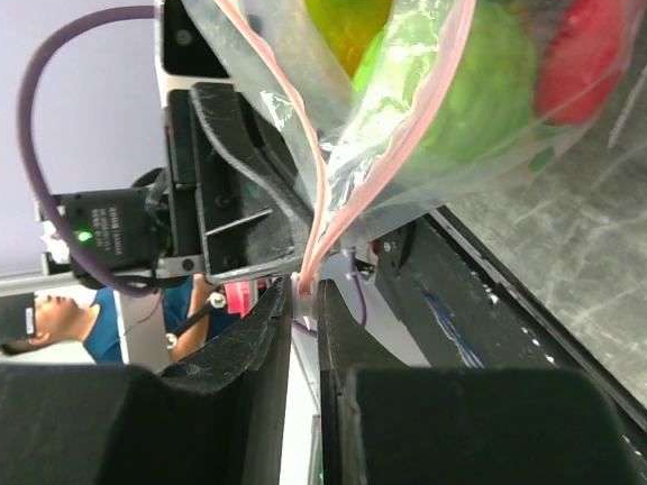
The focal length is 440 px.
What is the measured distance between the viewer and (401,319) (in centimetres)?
46.6

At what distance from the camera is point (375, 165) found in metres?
0.127

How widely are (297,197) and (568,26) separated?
0.126 metres

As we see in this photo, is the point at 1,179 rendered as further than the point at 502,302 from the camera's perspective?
Yes

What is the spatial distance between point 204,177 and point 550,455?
0.674 ft

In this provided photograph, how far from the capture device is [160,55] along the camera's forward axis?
0.229 metres

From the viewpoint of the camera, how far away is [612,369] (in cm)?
23.9

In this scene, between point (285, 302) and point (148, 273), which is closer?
point (285, 302)

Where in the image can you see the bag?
[395, 34]

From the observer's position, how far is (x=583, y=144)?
23.7 cm

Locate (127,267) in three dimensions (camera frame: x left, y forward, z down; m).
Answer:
(0.121, 0.272, 0.016)

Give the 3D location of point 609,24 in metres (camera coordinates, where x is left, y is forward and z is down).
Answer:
(-0.114, 0.172, -0.087)

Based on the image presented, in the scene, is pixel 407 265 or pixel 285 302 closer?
pixel 285 302

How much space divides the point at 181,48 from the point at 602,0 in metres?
0.194

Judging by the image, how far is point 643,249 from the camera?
21.4cm

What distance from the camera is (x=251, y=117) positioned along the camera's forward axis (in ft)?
0.713

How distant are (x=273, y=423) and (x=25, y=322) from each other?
1032mm

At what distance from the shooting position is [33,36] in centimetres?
56.1
